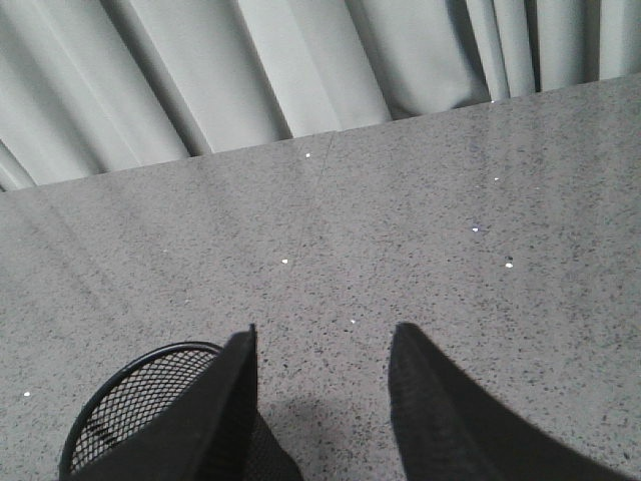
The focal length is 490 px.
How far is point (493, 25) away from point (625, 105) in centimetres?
15.2

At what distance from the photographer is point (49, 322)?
0.471 metres

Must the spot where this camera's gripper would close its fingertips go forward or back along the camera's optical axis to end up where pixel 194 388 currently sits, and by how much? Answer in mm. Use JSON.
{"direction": "back", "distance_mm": 32}

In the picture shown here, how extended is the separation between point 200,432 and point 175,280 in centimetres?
41.0

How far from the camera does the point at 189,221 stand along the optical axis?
541 millimetres

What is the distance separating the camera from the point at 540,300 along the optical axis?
0.328 meters

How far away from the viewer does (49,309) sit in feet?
1.600

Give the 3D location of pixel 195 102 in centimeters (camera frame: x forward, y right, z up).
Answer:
(61.2, -16.0, 15.8)

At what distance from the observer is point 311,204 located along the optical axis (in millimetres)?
495

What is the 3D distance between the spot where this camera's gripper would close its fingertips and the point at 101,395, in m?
0.179

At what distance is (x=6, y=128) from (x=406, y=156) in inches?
22.04

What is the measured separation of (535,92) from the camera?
559 mm

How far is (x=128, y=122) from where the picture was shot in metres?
0.642

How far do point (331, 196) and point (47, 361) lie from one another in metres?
0.294

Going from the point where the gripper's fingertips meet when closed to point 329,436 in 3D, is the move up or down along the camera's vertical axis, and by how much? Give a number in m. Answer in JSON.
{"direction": "down", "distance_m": 0.092}

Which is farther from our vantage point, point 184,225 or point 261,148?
point 261,148

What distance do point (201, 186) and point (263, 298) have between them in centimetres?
23.6

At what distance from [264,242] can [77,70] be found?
37.5 centimetres

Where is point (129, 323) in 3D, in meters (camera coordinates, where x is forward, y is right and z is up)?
(0.434, -0.171, -0.082)

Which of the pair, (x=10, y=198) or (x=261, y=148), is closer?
(x=261, y=148)

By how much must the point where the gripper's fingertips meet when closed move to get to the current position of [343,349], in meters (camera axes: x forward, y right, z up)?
(0.227, 0.012, -0.052)

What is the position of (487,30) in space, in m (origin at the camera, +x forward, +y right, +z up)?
(0.517, 0.170, 0.209)

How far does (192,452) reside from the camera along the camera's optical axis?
67mm

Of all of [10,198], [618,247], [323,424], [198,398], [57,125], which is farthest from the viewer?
[10,198]

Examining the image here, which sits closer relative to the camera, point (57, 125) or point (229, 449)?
point (229, 449)

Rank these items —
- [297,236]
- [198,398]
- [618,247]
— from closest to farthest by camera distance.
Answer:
[198,398] → [618,247] → [297,236]

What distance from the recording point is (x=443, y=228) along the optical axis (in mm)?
410
